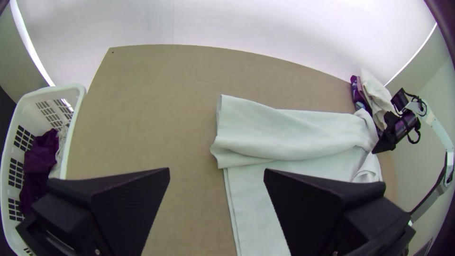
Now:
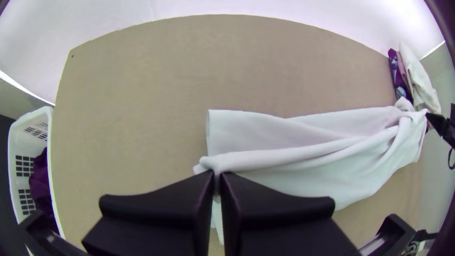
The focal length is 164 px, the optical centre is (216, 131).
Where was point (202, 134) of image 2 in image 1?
[213, 112]
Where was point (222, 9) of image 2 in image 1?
[226, 46]
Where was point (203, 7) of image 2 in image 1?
[214, 42]
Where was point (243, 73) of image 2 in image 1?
[238, 83]
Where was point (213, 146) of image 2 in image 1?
[222, 114]
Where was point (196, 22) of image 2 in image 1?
[210, 51]
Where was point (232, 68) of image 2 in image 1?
[232, 80]
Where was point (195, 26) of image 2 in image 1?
[209, 53]
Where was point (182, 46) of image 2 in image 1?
[201, 64]
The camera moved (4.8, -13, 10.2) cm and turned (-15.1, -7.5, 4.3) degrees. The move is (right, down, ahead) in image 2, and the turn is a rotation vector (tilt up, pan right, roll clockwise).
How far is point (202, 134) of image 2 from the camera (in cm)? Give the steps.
In image 1: (213, 112)
Lens distortion: small
Corrected for the turn = (213, 112) rotated by (15.1, 7.5, -4.3) degrees = (232, 65)
Parallax in y = 65 − 134 = -69 px
Pixels from centre = 65 − 131 = -66 px
Depth = (focal length × move down − pixels from centre × move ahead) ÷ parallax = (164 × (-13) − (-66) × 10.2) ÷ (-69) = (-2132 − (-673.2)) ÷ (-69) = -1458.8 ÷ (-69) = 21.1 cm
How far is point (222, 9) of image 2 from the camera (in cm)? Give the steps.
In image 1: (226, 46)
Lens distortion: too large to triangulate
Depth by eye ≈ 25.9 cm
